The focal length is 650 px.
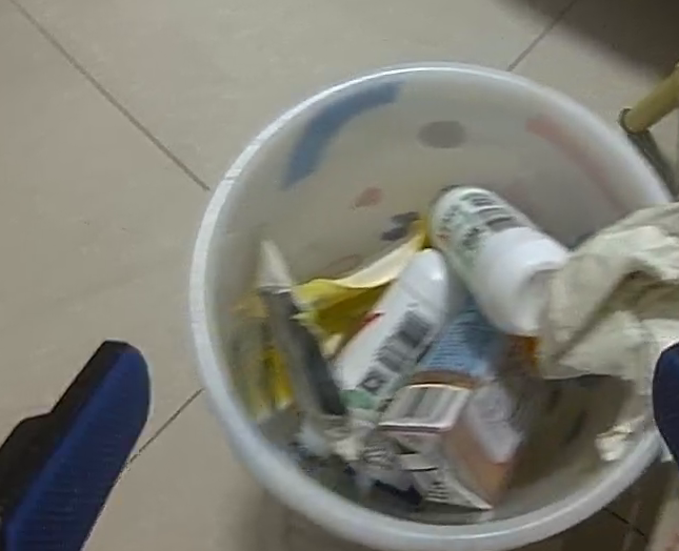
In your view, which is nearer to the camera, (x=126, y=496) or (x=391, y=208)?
(x=391, y=208)

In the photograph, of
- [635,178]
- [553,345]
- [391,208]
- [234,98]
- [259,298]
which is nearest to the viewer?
[553,345]

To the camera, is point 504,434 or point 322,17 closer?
point 504,434

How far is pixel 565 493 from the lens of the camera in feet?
0.644

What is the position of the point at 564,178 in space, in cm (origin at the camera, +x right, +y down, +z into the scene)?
(9.8, -4.1, 26.9)

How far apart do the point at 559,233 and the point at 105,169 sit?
46.0 cm

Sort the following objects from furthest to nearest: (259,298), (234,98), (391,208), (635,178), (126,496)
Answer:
(234,98) > (126,496) > (391,208) > (259,298) > (635,178)

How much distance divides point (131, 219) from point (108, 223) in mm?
23

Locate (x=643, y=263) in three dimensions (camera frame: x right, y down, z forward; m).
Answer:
(0.091, -0.002, 0.181)

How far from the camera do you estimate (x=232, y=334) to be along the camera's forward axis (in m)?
0.236

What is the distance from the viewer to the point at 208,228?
223mm

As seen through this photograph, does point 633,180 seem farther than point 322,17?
No

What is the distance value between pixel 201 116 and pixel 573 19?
1.353 feet

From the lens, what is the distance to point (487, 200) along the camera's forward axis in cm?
27.4

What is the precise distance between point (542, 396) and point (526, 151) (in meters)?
0.107

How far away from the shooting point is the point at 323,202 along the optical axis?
0.307 meters

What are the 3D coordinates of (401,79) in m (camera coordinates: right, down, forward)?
(0.024, -0.078, 0.249)

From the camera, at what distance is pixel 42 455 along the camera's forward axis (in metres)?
0.082

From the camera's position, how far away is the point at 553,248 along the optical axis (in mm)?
217

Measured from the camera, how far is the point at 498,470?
236 mm

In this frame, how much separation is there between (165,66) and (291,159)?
0.454 meters

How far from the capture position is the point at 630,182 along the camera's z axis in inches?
9.24

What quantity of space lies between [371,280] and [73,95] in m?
0.490
